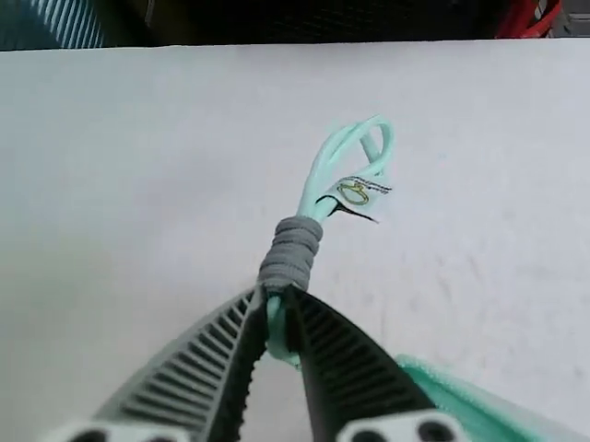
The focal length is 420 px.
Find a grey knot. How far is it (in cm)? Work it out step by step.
Pixel: (288, 262)
Edges: (271, 247), (313, 259)
Span in pixels = sqrt((313 - 271)^2 + (259 - 247)^2) = 44 px
True span ≈ 1.5 cm
Depth = focal length * true span / span in pixels = 420 * 1.5 / 44 = 14.3 cm
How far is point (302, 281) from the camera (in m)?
0.141
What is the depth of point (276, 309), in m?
0.134
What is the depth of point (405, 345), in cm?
31.4
